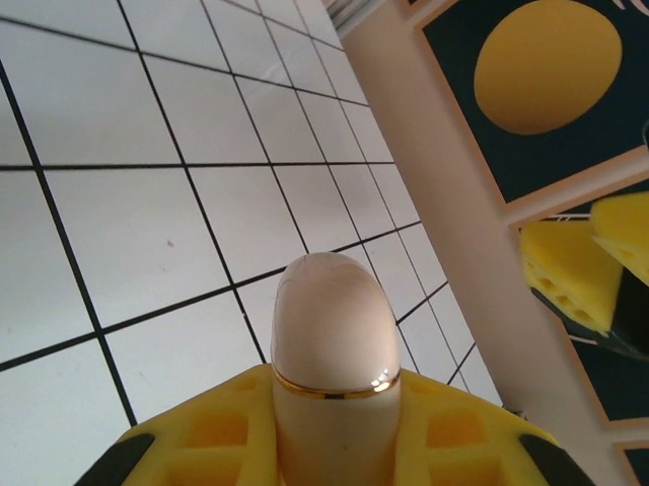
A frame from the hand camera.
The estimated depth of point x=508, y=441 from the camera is 6 centimetres.
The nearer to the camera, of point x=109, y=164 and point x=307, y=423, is point x=307, y=423.
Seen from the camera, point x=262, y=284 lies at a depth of 32 centimetres.
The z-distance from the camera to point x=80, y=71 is 27 centimetres.
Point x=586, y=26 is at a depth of 52 centimetres.
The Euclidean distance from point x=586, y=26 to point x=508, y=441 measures 65 centimetres.
